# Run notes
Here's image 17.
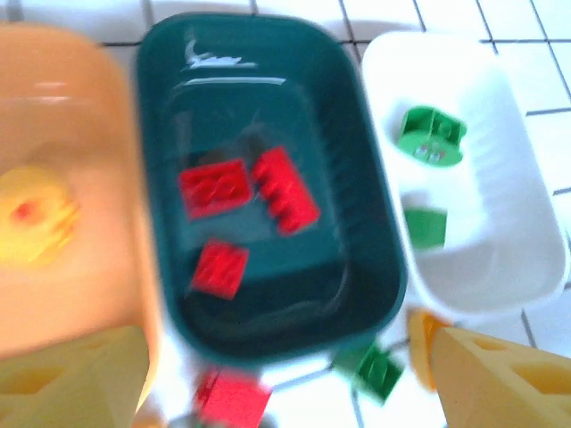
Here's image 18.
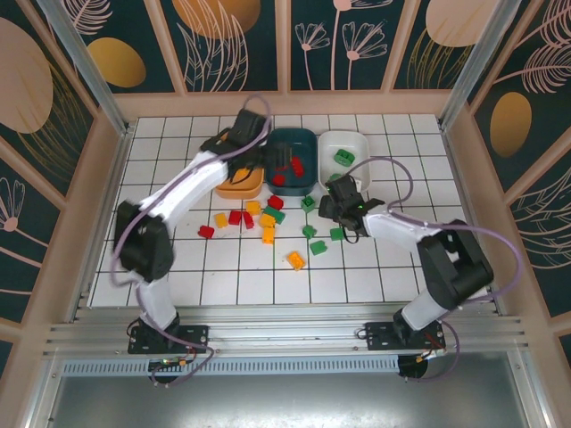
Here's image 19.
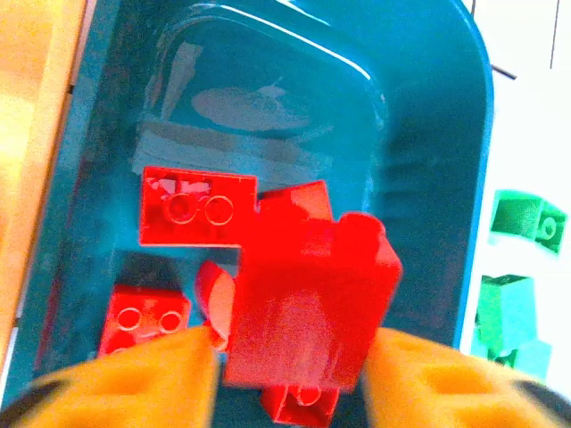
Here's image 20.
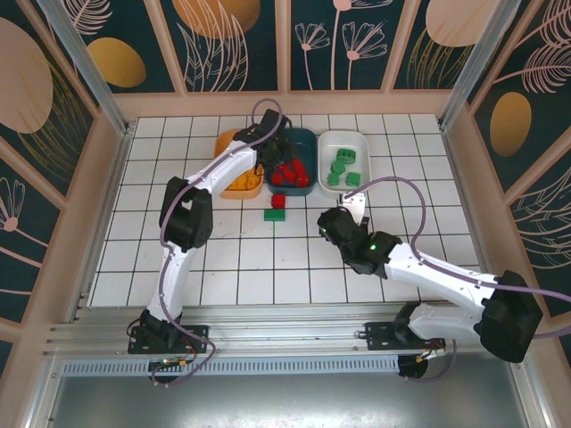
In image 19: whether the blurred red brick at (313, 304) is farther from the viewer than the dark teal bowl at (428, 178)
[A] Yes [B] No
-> B
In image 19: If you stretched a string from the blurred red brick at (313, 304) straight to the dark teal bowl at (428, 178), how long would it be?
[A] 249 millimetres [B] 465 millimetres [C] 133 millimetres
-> C
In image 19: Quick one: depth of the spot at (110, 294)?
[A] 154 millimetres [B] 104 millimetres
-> A
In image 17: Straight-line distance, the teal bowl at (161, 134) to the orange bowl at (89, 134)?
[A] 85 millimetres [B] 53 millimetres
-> B
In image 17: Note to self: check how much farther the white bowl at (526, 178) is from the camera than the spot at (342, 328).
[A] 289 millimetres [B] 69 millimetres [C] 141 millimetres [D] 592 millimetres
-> B
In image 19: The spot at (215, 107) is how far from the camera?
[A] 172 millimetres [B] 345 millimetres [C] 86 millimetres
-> A
